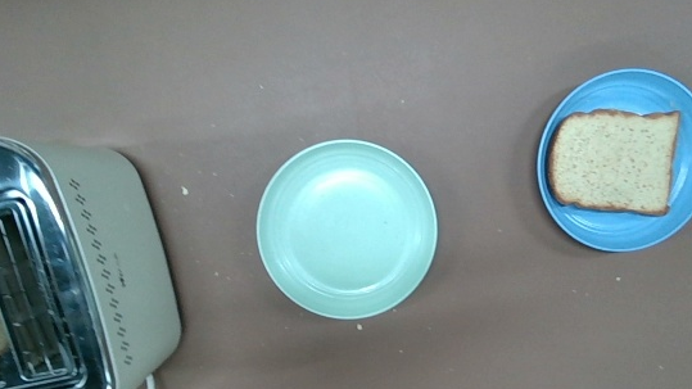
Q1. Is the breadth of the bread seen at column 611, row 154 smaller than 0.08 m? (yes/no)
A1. no

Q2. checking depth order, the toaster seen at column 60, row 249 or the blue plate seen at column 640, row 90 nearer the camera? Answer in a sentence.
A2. Checking the toaster seen at column 60, row 249 against the blue plate seen at column 640, row 90, the one with less depth is the toaster.

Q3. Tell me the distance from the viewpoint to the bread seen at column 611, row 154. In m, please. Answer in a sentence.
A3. The camera sees the bread seen at column 611, row 154 at a depth of 0.543 m.

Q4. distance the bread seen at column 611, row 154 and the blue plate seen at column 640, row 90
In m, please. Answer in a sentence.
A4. The bread seen at column 611, row 154 and the blue plate seen at column 640, row 90 are 0.082 m apart.

